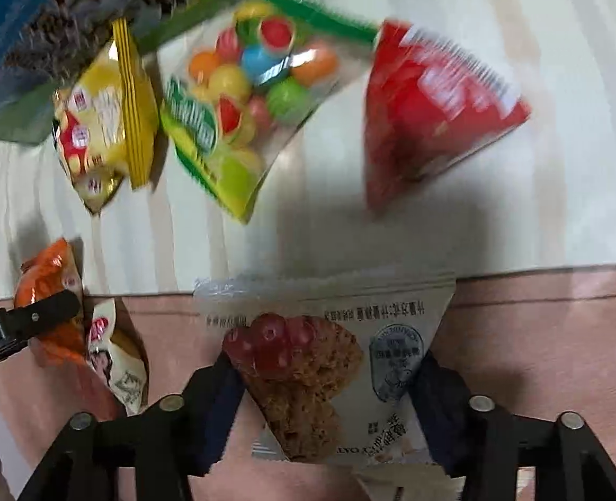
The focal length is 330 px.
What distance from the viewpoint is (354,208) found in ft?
0.367

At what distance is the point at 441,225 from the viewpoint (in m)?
0.101

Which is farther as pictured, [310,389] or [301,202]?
[301,202]

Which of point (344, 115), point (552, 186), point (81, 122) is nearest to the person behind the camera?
point (552, 186)

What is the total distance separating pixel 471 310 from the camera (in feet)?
0.333

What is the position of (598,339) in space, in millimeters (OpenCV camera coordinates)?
(107, 33, 82)

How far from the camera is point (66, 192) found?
0.603 ft

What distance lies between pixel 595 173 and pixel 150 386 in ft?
0.787

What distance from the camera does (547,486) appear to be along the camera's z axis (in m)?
0.041

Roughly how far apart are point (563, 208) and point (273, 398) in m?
0.112

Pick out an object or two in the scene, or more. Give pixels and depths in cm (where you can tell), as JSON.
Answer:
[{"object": "small white packet", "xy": [121, 362], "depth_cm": 16.1}, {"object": "red triangular packet", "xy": [428, 107]}, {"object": "yellow packet", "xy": [105, 129]}, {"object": "pink cloth", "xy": [592, 346], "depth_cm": 8.3}, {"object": "white oat-bar packet", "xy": [328, 362]}]

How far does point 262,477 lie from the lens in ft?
0.491

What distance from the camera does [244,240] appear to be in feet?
0.432

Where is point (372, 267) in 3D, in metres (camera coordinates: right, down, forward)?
(0.022, 0.006, 0.111)

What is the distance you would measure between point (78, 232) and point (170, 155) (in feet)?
0.339

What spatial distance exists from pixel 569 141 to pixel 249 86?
117mm

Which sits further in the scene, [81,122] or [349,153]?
[81,122]

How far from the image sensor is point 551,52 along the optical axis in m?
0.076
